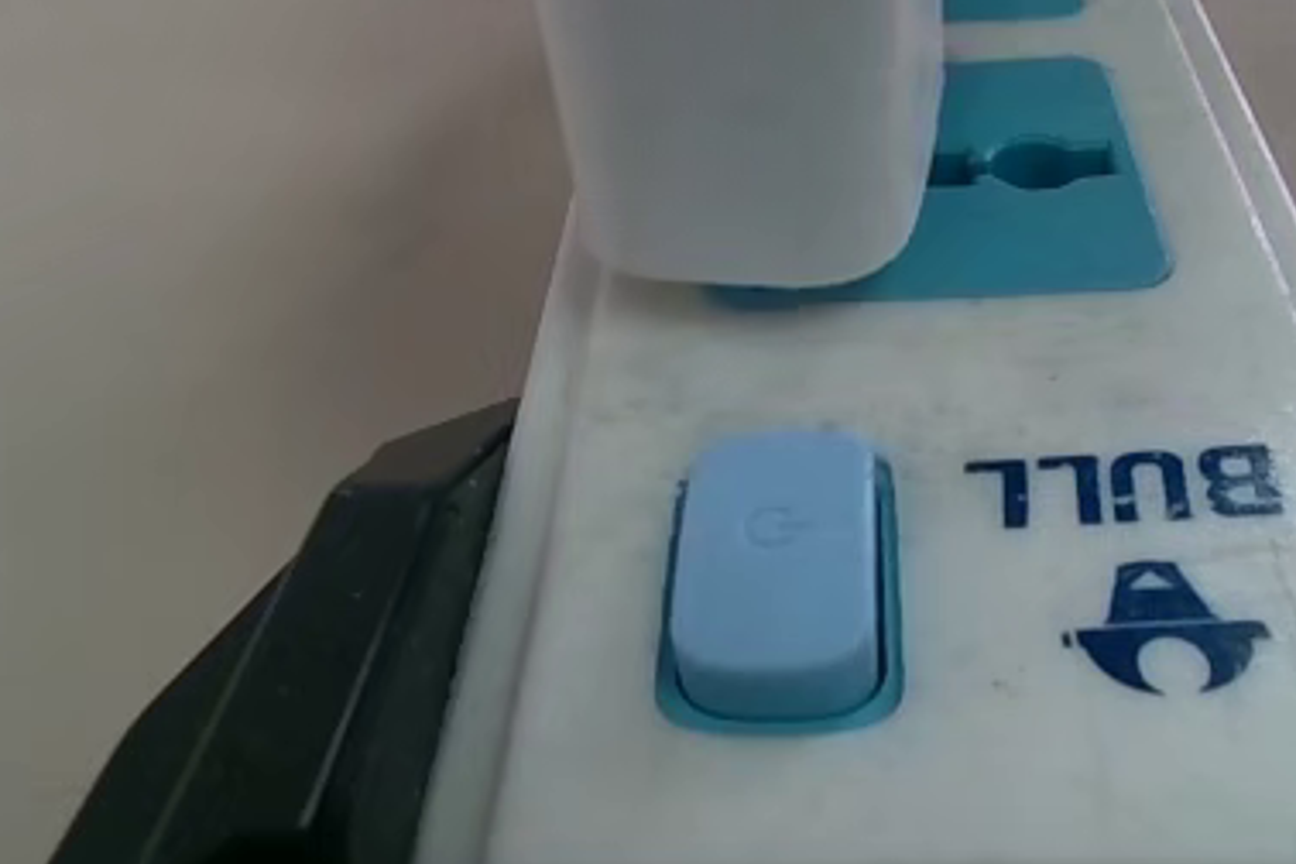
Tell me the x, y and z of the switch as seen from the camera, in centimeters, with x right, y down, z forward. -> -0.1, 1.2, 7.1
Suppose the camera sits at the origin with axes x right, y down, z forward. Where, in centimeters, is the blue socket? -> 1.8, -1.4, 10.9
